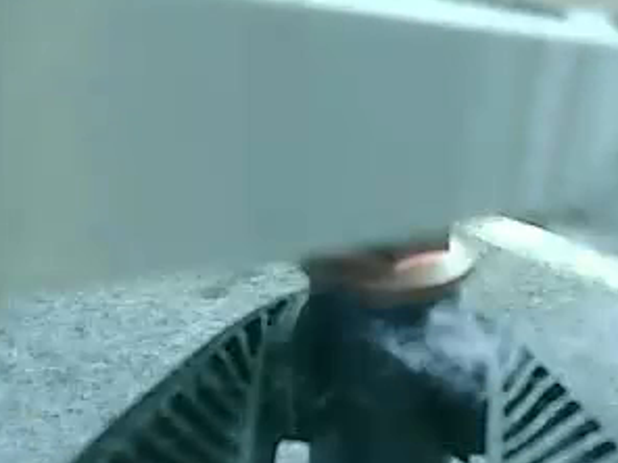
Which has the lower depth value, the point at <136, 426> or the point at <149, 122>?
The nearer one is the point at <149, 122>.

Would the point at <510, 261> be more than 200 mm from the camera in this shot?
Yes

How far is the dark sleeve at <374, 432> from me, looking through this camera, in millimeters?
Roughly 114 mm from the viewpoint.

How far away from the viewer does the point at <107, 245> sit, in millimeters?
The depth is 63 mm.

